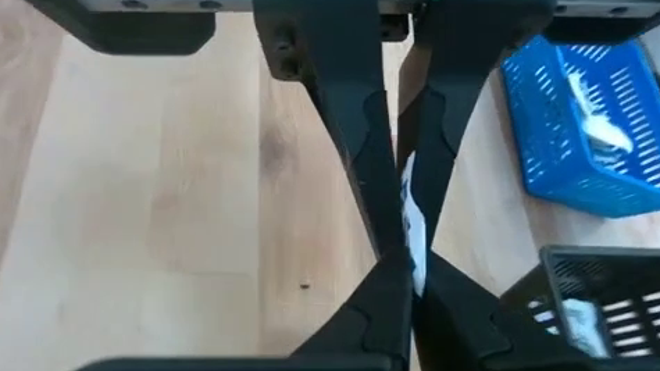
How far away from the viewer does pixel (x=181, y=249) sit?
18.3 centimeters
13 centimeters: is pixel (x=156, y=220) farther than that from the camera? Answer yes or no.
Yes
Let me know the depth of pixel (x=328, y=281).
20.2 centimeters
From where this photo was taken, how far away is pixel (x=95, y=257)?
16.9 centimeters
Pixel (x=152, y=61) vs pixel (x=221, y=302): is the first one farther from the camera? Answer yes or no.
Yes
